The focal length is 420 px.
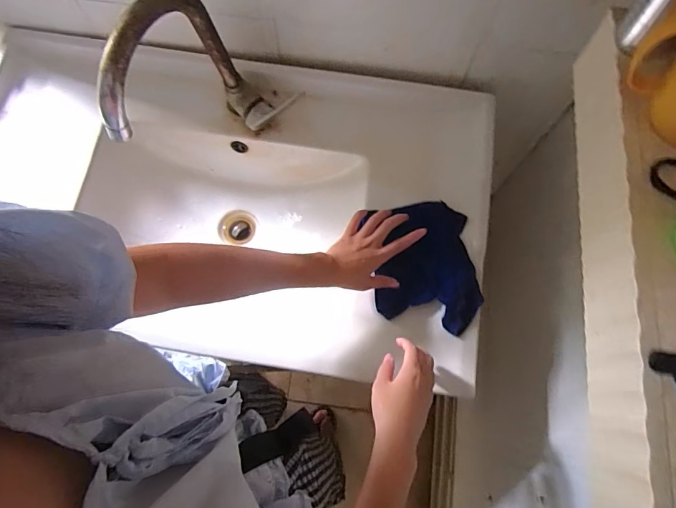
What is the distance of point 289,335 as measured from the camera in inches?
23.03

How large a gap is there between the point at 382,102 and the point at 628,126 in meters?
0.396

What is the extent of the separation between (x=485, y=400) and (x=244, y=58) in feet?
2.987

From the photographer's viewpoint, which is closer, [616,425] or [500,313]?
[616,425]

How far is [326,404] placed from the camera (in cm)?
125.6

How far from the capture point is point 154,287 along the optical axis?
1.230 feet

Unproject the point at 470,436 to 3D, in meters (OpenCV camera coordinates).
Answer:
(0.323, 0.447, 1.024)

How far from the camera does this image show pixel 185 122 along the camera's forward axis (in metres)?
0.700

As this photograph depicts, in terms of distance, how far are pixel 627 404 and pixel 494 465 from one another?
2.517 feet

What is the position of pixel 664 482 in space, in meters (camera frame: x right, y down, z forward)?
(0.221, 0.154, 0.283)

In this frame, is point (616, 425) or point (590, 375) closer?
point (616, 425)

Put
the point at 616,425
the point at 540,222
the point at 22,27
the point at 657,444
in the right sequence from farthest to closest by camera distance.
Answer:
1. the point at 540,222
2. the point at 22,27
3. the point at 616,425
4. the point at 657,444

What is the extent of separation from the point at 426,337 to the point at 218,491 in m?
0.393

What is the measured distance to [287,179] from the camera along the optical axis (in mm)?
764

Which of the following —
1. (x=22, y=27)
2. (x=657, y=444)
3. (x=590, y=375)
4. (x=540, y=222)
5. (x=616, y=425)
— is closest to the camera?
(x=657, y=444)

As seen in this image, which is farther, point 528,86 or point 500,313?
point 500,313

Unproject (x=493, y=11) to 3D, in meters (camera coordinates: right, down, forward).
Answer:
(0.209, -0.325, 0.577)

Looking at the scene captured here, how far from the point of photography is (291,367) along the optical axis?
22.30 inches

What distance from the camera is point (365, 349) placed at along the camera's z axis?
1.907ft

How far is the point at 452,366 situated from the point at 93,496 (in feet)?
1.498

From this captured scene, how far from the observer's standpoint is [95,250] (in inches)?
10.56

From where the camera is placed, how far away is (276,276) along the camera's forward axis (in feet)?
1.536

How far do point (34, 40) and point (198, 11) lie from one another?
0.430 m
